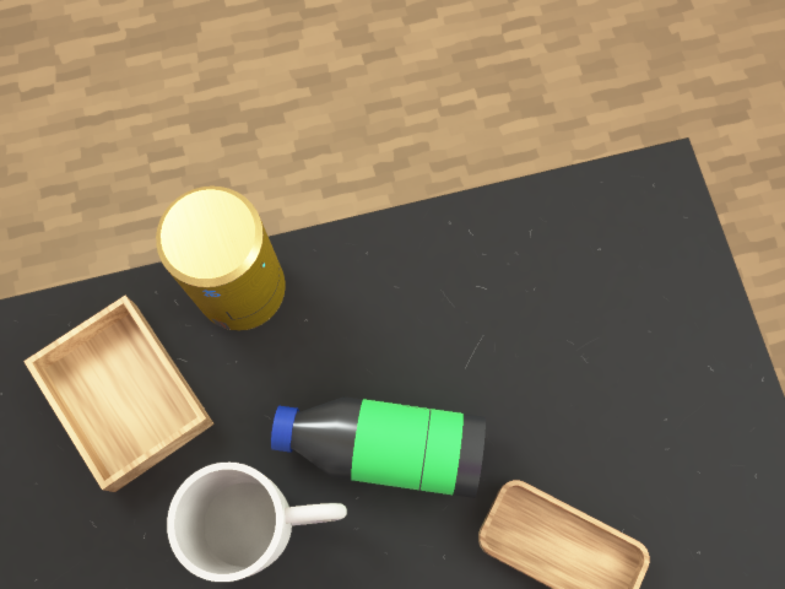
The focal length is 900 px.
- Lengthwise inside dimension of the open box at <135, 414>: 10 centimeters
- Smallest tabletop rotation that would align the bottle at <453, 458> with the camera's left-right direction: 8°
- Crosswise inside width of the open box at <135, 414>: 7 centimeters
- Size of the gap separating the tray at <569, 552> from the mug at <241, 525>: 9 centimeters
